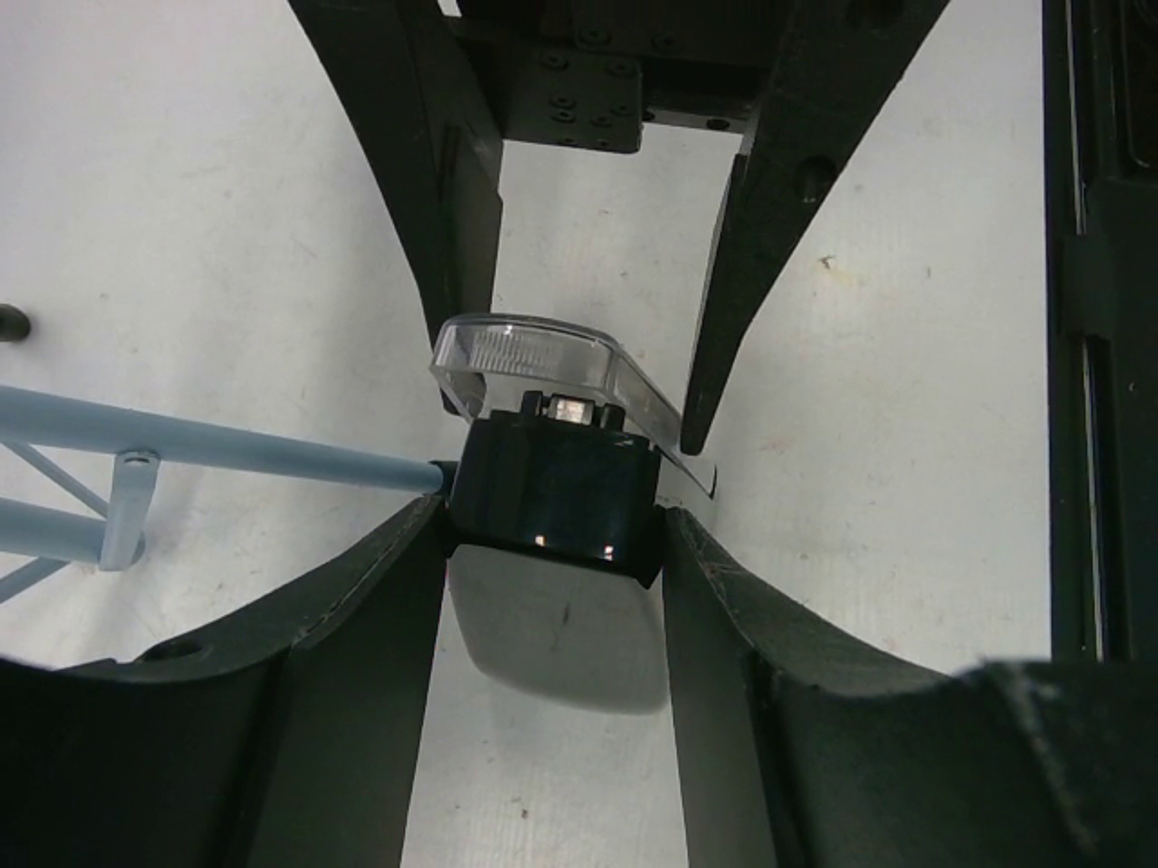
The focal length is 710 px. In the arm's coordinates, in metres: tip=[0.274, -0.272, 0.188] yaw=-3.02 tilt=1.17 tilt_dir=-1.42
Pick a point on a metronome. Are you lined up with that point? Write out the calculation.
Metronome: at (543, 492)
Where the gripper would land, going straight down: (551, 523)
Offset right in the image ≈ 0.000 m
Offset up in the image ≈ 0.003 m
Image right, in the arm's axes = (cos(yaw), sin(yaw)) = (cos(-3.02), sin(-3.02)) = (-0.993, -0.121)
Image up, in the arm's axes = (-sin(yaw), cos(yaw)) = (0.121, -0.993)
Move = offset right × image right + offset up × image up = 0.000 × (-0.993, -0.121) + 0.003 × (0.121, -0.993) = (0.000, -0.003) m
Goal = tip + move = (0.274, -0.272) + (0.000, -0.003) = (0.274, -0.275) m
Distance to move = √(0.000² + (-0.003)²) = 0.003 m
Lined up (within 0.02 m)? 0.003 < 0.02, so yes
